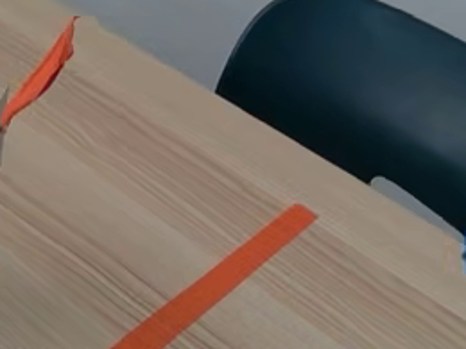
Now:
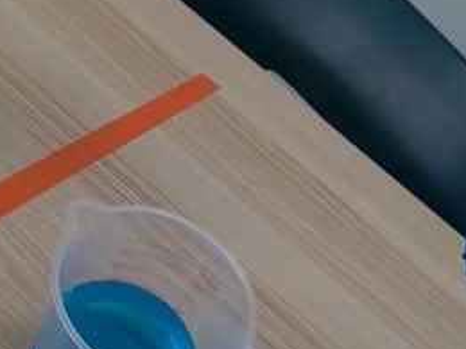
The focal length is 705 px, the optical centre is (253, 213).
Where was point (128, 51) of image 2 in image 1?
[210, 193]
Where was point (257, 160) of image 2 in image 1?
[371, 298]
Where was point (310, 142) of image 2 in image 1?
[434, 262]
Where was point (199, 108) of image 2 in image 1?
[296, 246]
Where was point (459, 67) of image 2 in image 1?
out of view
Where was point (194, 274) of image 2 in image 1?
out of view
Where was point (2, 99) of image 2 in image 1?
[71, 278]
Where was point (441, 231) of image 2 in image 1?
out of view
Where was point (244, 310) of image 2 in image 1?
out of view
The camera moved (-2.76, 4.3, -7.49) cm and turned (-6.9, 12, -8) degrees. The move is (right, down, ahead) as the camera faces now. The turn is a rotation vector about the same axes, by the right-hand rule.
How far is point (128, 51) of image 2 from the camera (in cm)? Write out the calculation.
Match in image 1: (210, 193)
Lens distortion: small
Without the rotation = (210, 193) rotated by (6.9, -12, 8) degrees = (66, 88)
Disparity in x = 66 − 128 = -62 px
Pixels from centre = 66 − 253 = -187 px
Depth = (focal length × move right − pixels from centre × move ahead) / disparity = (705 × (-2.76) − (-187) × (-7.49)) / (-62) = (-1945.8 − 1400.63) / (-62) = -3346.43 / (-62) = 54.0 cm
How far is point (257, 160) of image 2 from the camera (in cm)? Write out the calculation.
Match in image 1: (371, 298)
Lens distortion: small
Without the rotation = (371, 298) rotated by (6.9, -12, 8) degrees = (215, 217)
Disparity in y = 217 − 160 = 57 px
Pixels from centre = 217 − 213 = 4 px
Depth = (focal length × move down − pixels from centre × move ahead) / disparity = (705 × 4.3 − 4 × (-7.49)) / 57 = (3031.5 − (-29.96)) / 57 = 3061.46 / 57 = 53.7 cm
